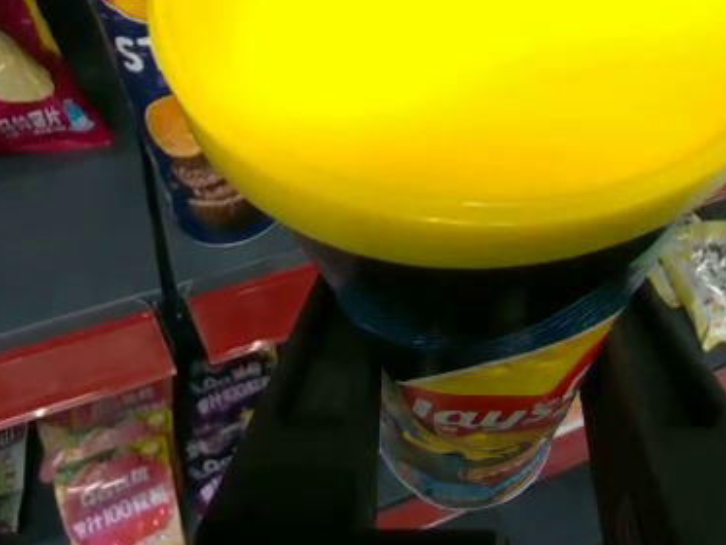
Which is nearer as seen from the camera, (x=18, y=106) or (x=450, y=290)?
(x=450, y=290)

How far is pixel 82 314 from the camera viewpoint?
0.35 metres

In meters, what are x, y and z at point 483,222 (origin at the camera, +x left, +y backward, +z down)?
(-0.010, -0.050, -0.004)

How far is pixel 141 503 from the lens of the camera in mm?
673

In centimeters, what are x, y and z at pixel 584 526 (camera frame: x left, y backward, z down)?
(-36.9, -102.8, 42.2)

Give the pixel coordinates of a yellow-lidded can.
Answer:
(483, 72)

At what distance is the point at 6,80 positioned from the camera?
418 millimetres

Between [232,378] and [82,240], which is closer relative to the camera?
[82,240]

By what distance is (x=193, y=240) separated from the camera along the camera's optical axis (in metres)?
0.38

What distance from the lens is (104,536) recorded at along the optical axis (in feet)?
2.17

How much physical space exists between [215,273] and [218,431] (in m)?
0.42

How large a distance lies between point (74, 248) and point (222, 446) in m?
0.39

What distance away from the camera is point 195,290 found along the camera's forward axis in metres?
0.35

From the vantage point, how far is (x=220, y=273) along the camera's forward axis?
1.179ft

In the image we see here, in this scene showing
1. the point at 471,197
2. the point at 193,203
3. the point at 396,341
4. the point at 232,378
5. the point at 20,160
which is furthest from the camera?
the point at 232,378

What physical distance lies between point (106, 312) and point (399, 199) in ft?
1.08

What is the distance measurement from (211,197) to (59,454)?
1.664 ft

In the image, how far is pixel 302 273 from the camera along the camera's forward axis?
357 millimetres
